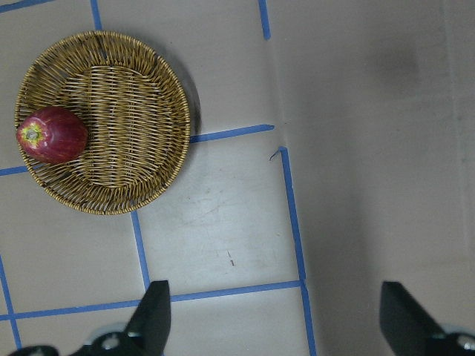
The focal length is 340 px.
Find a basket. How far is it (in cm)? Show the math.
Position in the image: (105, 76)
Edges: (102, 31), (102, 214)
Size in pixels = 214 − 31 = 183 px
Real size ≈ 25.0 cm
Depth = focal length × real size ÷ size in pixels = 340 × 25.0 ÷ 183 = 46.4 cm
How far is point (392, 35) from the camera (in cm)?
47.0
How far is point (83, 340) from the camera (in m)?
0.551
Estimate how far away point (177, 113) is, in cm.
48.2
